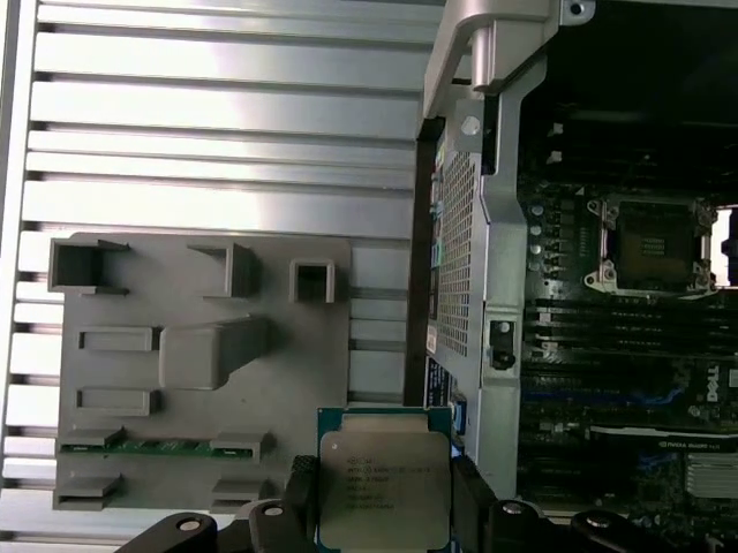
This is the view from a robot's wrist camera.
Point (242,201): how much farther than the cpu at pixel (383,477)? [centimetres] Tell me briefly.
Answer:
21.3 centimeters behind.
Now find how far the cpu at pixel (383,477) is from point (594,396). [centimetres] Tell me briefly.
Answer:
About 24.9 centimeters.
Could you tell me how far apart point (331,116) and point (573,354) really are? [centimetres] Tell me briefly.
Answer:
About 25.8 centimeters, straight-line.
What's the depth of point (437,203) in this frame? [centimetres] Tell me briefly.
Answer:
32.2 centimeters, roughly.
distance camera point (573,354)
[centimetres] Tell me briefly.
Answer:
33.3 centimeters or so.
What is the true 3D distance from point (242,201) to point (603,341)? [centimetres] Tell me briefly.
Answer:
~29.2 centimeters
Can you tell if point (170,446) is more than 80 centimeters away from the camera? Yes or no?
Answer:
no
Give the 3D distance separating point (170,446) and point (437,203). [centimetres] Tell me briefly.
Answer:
Somewhere around 26.0 centimeters.
